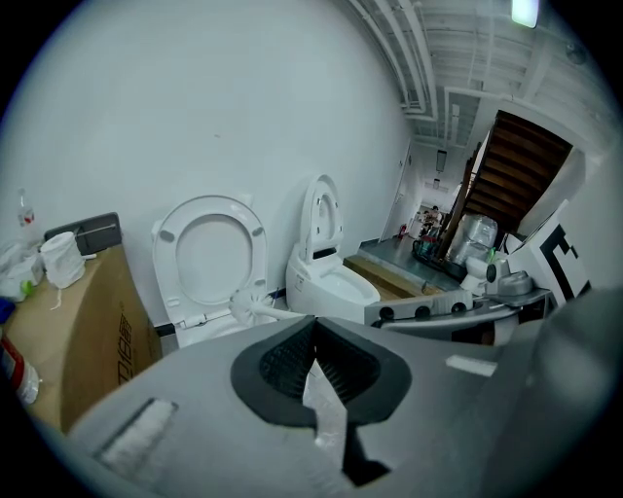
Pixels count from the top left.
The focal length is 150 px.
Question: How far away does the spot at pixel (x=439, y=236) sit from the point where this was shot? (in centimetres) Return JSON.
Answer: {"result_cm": 296}

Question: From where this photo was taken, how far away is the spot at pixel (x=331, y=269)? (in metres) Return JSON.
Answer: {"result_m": 1.03}

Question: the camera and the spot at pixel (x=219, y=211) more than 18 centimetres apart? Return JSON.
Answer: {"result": true}

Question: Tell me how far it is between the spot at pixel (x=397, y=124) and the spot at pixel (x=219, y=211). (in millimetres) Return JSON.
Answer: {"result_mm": 2480}

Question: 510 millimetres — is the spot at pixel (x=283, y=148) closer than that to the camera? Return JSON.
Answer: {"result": false}

